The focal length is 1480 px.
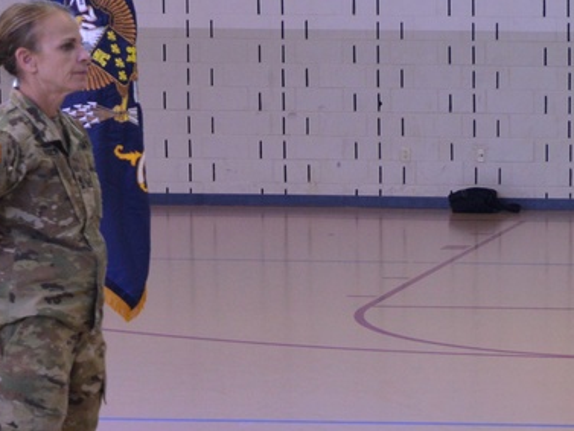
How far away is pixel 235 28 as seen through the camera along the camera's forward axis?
15218mm

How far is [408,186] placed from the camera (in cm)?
1510

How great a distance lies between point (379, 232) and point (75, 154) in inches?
374

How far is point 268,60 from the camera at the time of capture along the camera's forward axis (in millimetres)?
15194

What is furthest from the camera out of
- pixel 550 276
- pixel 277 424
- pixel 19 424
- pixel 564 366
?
pixel 550 276

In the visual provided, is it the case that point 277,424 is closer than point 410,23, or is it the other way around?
point 277,424

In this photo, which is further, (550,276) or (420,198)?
(420,198)

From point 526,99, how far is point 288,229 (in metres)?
3.05

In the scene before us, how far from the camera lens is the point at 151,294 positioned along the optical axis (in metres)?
9.74

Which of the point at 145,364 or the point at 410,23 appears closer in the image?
the point at 145,364

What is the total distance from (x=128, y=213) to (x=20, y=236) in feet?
3.52

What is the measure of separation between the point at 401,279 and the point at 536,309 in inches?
60.3

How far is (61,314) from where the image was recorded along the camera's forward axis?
3601 millimetres

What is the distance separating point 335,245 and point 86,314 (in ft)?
27.9

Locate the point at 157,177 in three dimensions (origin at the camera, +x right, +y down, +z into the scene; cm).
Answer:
(-131, -39, 1542)

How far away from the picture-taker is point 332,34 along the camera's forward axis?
1510 cm

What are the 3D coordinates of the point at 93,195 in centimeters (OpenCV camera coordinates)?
(-47, -5, 374)

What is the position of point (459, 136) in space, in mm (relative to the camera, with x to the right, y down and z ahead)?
(1743, -804, 14967)

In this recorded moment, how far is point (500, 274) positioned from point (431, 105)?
486 centimetres

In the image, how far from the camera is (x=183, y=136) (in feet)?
50.6

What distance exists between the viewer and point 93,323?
3.69 meters

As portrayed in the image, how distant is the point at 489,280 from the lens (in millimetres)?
10058

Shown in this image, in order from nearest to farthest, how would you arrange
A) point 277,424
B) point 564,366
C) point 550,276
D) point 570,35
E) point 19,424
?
point 19,424 → point 277,424 → point 564,366 → point 550,276 → point 570,35
